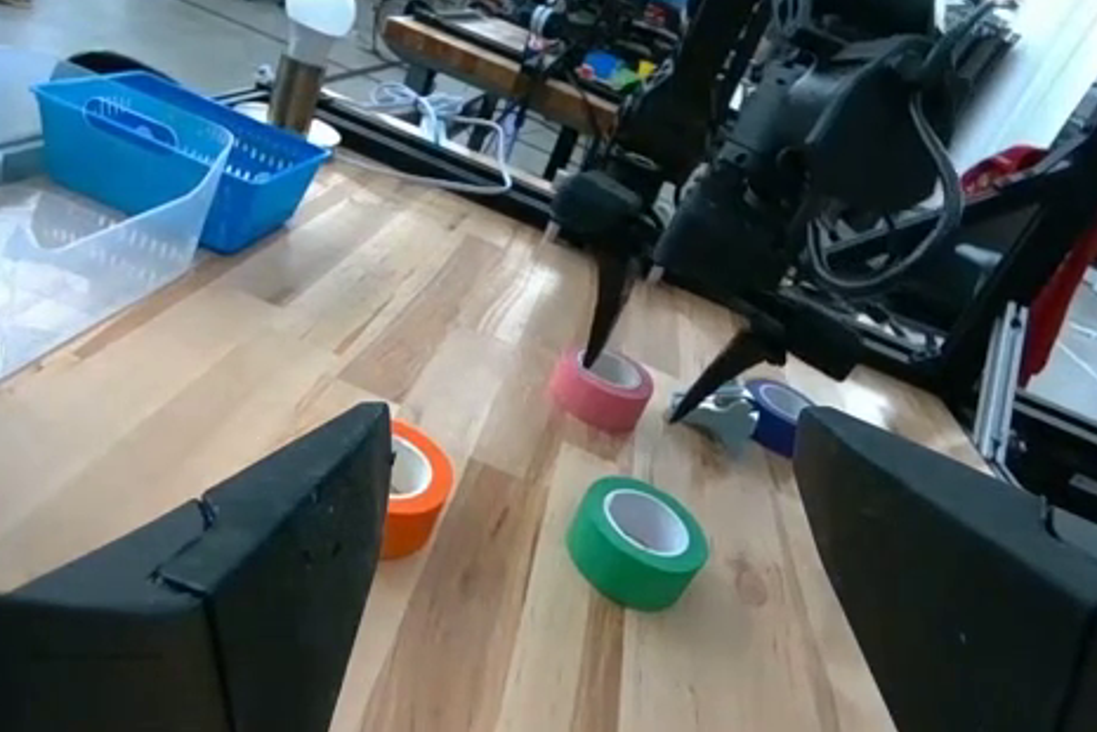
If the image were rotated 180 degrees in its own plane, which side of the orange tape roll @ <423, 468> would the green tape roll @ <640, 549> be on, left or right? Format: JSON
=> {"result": "left"}
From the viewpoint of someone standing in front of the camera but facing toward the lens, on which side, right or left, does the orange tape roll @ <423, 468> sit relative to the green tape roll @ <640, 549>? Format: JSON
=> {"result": "right"}
